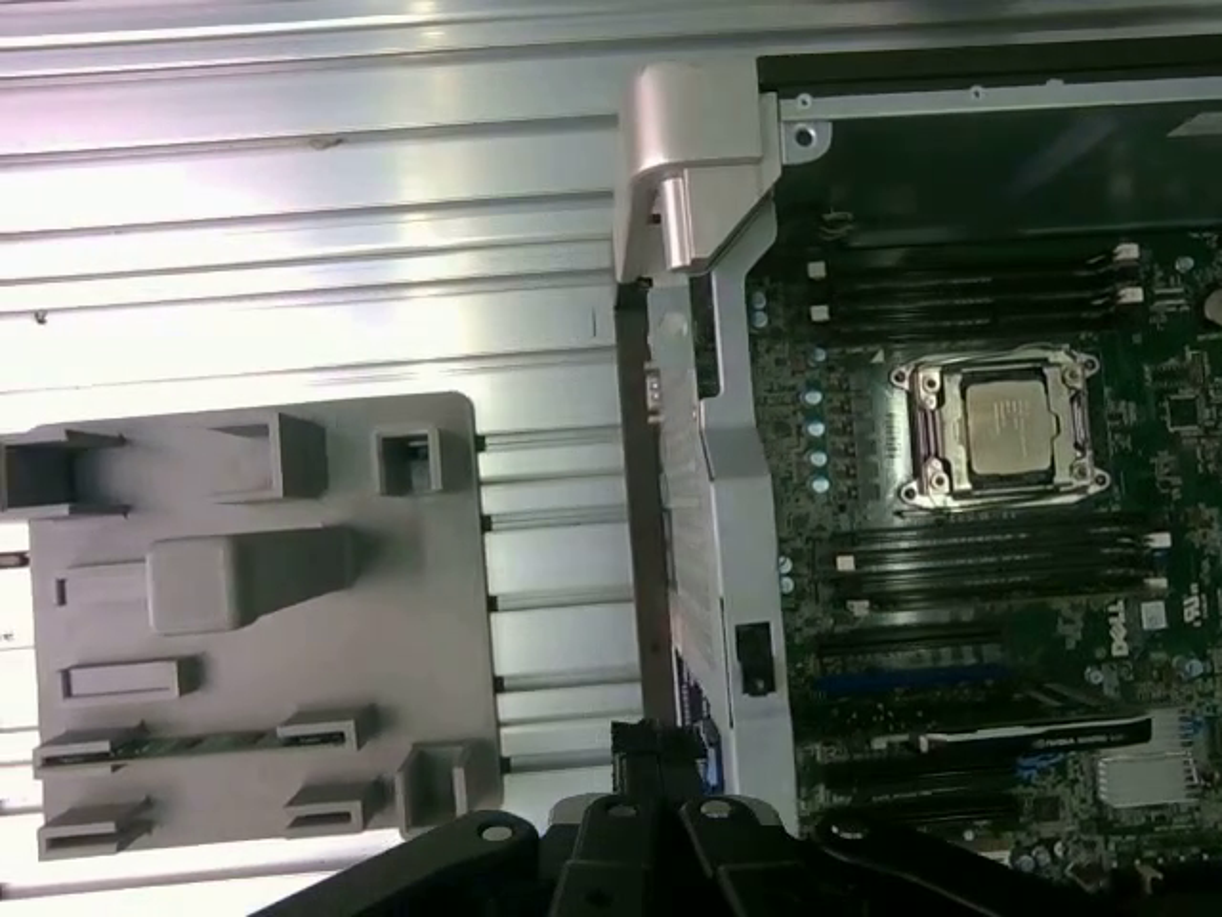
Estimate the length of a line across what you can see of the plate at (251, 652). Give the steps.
Physical size ≈ 20.4 cm
Edge pixels: (233, 411), (267, 837)
Size in the image = sqrt((267 - 233)^2 + (837 - 411)^2) = 427 px
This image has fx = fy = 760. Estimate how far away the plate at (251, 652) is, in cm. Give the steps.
Distance from the camera = focal length * physical size / size in the image = 760 * 20.4 / 427 = 36.3 cm
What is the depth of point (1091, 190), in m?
0.308
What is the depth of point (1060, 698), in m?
0.307
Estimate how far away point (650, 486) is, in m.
0.357
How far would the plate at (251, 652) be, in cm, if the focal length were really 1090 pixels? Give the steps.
Distance from the camera = focal length * physical size / size in the image = 1090 * 20.4 / 427 = 52.1 cm
